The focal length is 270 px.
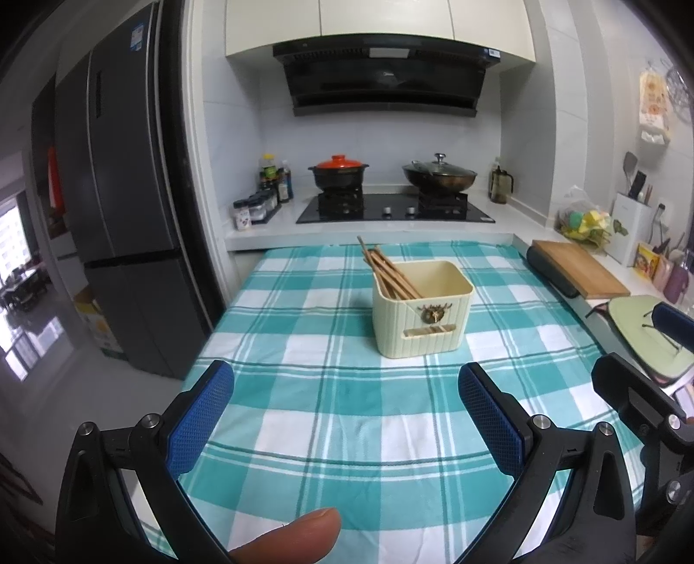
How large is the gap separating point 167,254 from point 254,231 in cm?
36.1

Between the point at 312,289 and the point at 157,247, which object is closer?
the point at 312,289

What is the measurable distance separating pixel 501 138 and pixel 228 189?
4.386 ft

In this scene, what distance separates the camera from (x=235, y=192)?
93.7 cm

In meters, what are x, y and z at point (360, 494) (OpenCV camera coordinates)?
(0.017, 0.255, 0.249)

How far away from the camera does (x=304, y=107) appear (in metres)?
1.032

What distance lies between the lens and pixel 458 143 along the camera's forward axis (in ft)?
3.785

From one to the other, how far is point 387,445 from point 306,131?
1319 millimetres

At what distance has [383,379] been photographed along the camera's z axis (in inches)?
16.19

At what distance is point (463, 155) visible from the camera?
1.182 meters

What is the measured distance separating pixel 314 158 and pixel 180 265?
32.23 inches

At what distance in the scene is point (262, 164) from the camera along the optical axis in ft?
3.883

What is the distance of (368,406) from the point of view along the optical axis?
36.7cm

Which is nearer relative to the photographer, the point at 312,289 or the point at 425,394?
the point at 425,394

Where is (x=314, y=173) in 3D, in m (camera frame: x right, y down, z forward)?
(-0.129, -0.434, 1.012)

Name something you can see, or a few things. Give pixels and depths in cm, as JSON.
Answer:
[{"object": "cream utensil holder", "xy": [422, 307], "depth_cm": 39.4}, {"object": "teal checked tablecloth", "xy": [329, 416], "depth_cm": 35.4}]

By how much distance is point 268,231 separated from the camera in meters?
0.886

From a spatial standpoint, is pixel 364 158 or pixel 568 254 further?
pixel 364 158
